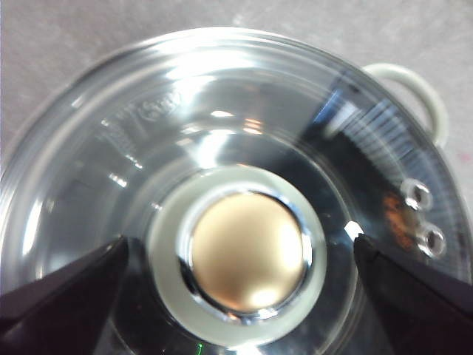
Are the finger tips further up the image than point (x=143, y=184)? no
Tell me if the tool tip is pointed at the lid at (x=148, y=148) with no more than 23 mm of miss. no
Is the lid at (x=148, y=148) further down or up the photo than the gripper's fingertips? up
